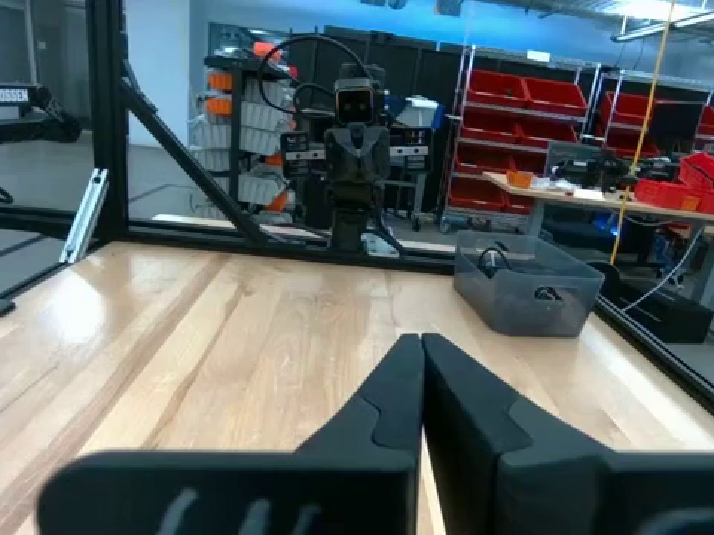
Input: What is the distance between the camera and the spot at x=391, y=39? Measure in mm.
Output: 3910
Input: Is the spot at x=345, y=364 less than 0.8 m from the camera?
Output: Yep.
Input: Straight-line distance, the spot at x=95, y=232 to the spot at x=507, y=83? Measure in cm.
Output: 393
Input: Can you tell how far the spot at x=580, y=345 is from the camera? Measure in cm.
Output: 56
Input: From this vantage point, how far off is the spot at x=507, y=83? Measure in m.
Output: 3.96
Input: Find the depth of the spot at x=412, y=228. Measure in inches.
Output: 165
